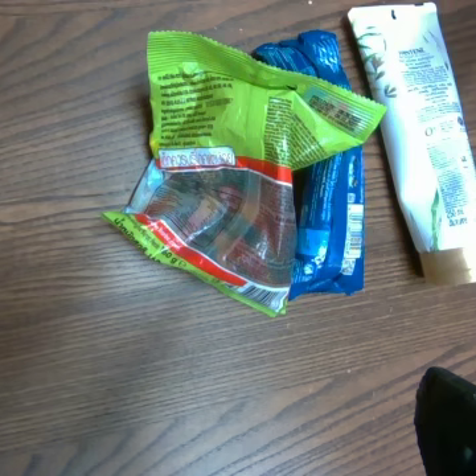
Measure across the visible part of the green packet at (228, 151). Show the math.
Real size ~ 12.8 cm
Edge pixels: (174, 264), (270, 67)
Apparent size = sqrt((270 - 174)**2 + (264 - 67)**2) = 219 px
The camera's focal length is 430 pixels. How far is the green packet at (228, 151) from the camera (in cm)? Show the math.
Depth = focal length * real size / apparent size = 430 * 12.8 / 219 = 25.1 cm
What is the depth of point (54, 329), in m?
0.281
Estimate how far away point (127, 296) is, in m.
0.290
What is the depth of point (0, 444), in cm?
27.3
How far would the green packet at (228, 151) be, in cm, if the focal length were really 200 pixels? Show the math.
Depth = focal length * real size / apparent size = 200 * 12.8 / 219 = 11.7 cm
